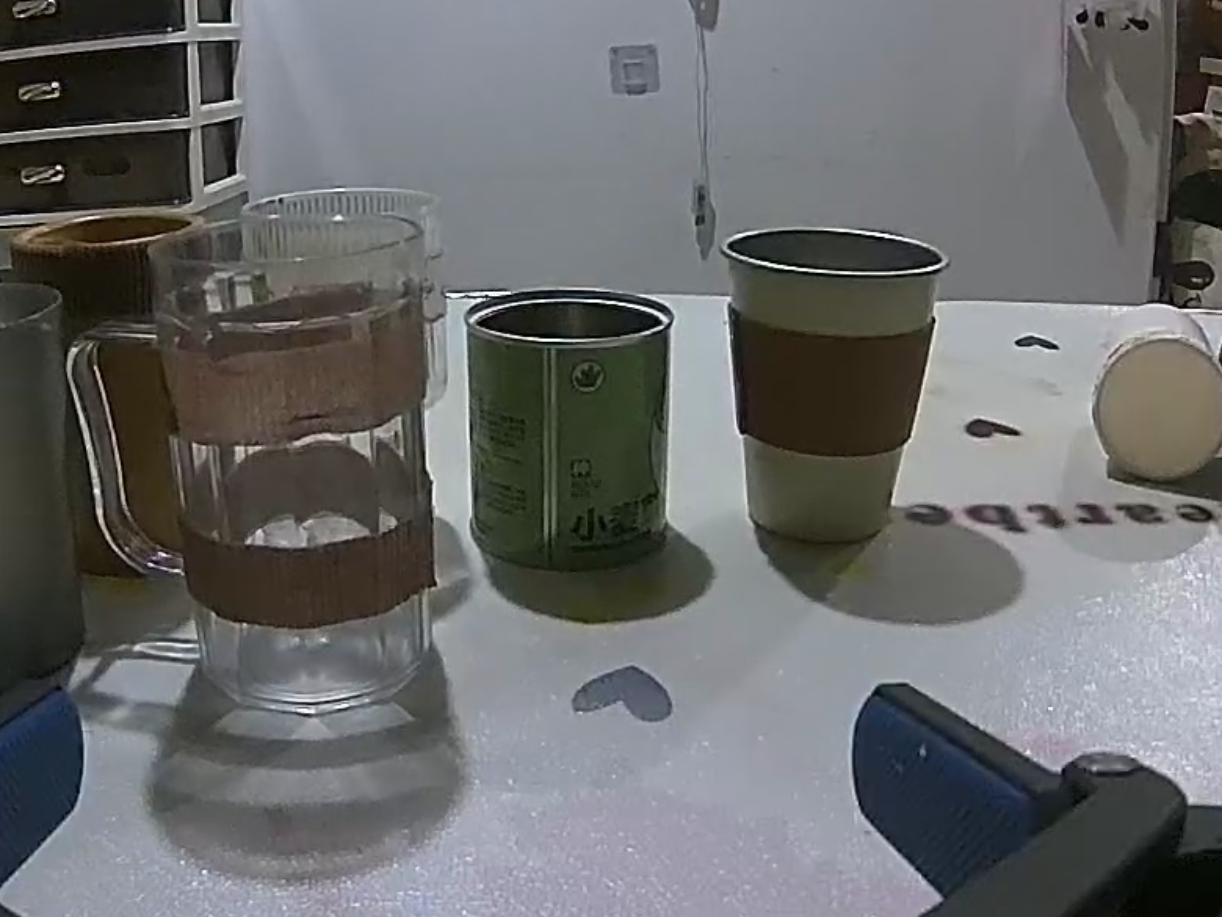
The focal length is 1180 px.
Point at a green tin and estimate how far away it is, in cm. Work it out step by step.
Location: (574, 430)
Edge pixels: (467, 430), (669, 430)
Apparent size = 669 - 467 = 202 px
Actual size: about 7.1 cm
Depth = focal length * actual size / apparent size = 1180 * 7.1 / 202 = 41.5 cm
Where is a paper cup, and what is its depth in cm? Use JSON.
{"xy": [1161, 394], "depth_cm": 44.1}
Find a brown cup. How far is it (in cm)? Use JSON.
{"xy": [104, 257], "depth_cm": 37.3}
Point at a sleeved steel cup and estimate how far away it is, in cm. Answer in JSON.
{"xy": [832, 383], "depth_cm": 39.5}
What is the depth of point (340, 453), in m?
0.309
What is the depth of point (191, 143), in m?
1.201
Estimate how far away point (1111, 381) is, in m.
0.453
